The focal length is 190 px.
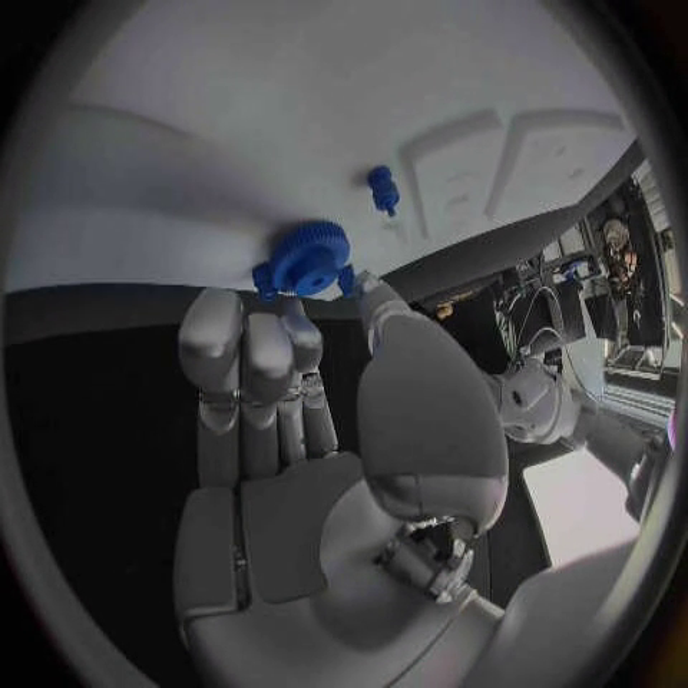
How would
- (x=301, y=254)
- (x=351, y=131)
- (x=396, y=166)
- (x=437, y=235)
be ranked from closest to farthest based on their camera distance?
(x=351, y=131) → (x=396, y=166) → (x=301, y=254) → (x=437, y=235)

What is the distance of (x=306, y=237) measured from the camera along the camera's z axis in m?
0.11

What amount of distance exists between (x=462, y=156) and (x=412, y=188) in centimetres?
3.5

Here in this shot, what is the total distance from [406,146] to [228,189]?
3.33 inches

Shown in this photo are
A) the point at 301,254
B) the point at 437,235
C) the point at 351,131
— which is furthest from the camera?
the point at 437,235

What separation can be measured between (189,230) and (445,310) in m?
2.08

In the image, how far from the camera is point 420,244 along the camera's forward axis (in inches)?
7.28

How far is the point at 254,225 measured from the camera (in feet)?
0.32

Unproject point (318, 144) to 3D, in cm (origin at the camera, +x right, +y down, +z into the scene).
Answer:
(-0.8, -6.6, 6.3)

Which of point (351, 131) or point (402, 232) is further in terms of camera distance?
point (402, 232)

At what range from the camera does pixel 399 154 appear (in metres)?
0.07

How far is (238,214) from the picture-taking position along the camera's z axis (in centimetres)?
8.4

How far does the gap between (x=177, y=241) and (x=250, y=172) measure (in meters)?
0.06

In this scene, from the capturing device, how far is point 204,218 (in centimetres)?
7.6

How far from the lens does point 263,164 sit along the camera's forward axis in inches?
2.51

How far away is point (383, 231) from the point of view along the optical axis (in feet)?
0.48

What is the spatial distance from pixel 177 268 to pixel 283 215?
79mm

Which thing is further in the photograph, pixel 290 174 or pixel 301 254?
pixel 301 254

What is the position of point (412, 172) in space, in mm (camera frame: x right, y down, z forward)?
(38, -72, 82)

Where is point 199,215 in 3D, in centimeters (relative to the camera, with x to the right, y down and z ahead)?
(-6.9, -5.1, 7.3)

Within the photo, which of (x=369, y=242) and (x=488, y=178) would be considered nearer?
(x=488, y=178)

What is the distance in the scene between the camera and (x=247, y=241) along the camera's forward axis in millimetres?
108

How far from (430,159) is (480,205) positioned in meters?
0.09
